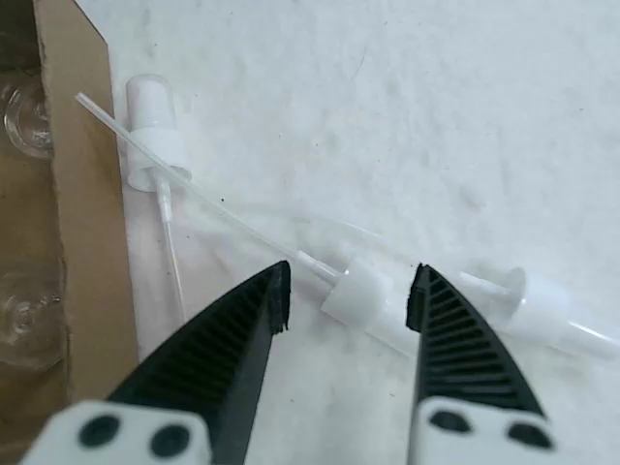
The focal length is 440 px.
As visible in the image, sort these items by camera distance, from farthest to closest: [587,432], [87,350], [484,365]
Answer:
[587,432]
[87,350]
[484,365]

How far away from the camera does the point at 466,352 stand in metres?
0.097

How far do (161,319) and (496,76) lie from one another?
17.3cm

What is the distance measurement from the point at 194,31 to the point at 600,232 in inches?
7.63

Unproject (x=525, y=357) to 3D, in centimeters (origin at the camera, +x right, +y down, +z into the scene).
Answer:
(7.6, 4.6, 16.2)

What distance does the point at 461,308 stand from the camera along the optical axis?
0.113 m

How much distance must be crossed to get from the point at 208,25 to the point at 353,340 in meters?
0.155

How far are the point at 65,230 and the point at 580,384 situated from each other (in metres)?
0.181

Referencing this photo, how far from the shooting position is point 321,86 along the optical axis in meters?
0.192

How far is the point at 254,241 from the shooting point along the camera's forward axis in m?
0.177

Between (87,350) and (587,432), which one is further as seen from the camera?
(587,432)

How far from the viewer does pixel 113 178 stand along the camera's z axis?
17.5 centimetres

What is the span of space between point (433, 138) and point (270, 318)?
0.107 metres

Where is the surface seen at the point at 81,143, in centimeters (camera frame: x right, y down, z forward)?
(-8.1, -3.0, 15.0)

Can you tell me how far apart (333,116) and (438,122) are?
45 millimetres

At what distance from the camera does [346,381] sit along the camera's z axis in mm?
163

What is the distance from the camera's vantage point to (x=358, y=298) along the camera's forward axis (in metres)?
0.153

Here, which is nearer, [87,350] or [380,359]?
[87,350]

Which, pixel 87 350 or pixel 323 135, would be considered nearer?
pixel 87 350

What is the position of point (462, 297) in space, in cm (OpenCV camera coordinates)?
(3.8, 1.8, 11.8)

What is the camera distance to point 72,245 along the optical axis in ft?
0.431

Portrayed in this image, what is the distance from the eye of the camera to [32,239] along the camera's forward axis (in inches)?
6.91

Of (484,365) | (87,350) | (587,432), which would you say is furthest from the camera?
(587,432)
